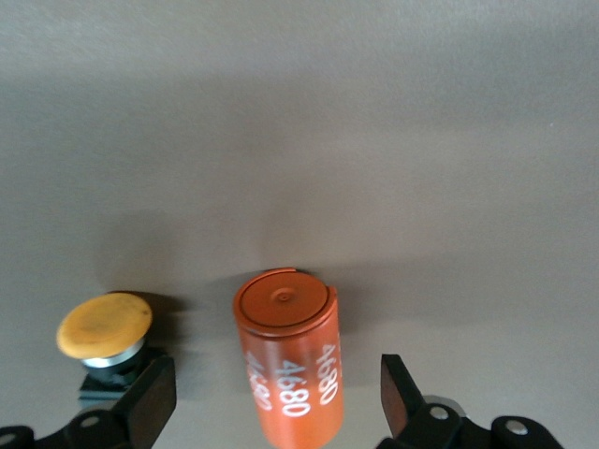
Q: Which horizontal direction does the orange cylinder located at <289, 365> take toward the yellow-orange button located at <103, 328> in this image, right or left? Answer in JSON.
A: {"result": "left"}
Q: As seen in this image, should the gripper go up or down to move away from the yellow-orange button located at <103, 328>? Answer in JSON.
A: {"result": "down"}
